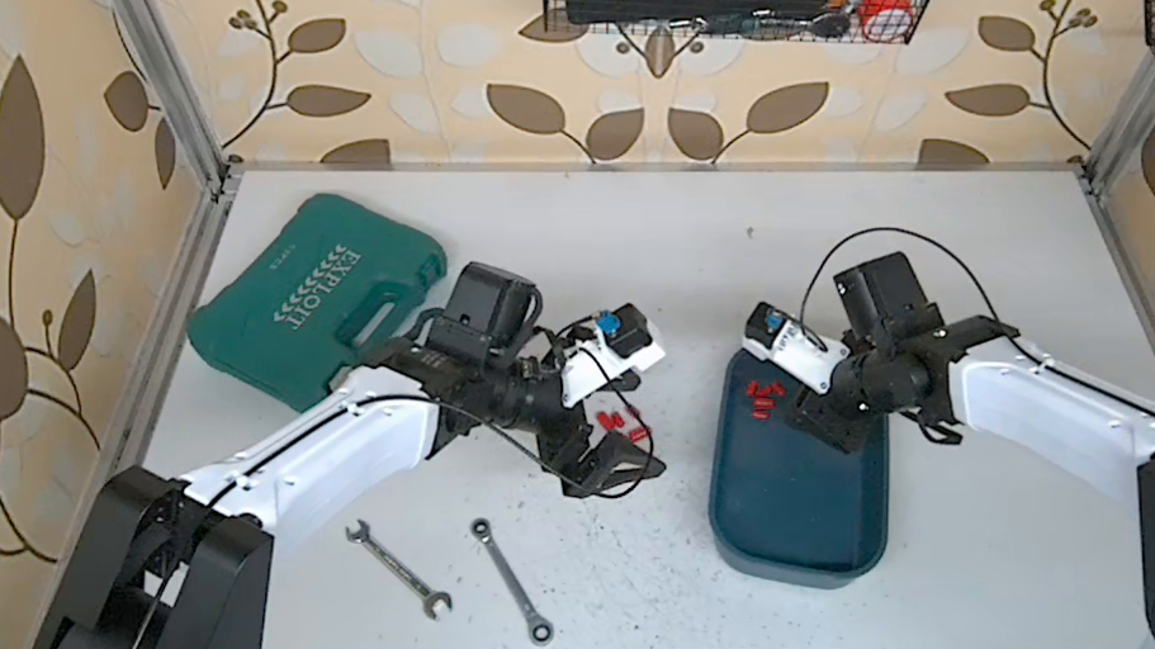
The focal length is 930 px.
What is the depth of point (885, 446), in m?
0.908
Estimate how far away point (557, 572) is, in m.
0.893
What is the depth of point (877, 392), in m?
0.781
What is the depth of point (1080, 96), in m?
1.174
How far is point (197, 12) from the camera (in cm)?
108.8
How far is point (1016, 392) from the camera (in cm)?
61.1
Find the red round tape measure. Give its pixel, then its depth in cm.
(885, 12), 87.7 cm
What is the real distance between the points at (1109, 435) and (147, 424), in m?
0.920
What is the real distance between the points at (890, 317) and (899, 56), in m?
0.501
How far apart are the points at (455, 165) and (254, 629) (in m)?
0.857
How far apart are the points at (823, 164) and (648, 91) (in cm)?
27.3
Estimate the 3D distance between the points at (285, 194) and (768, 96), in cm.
63.1
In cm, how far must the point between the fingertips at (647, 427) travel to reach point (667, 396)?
19.4
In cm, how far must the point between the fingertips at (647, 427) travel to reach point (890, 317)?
23.2
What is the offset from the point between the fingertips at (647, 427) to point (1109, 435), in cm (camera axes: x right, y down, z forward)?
25.1, -4.8, -29.3
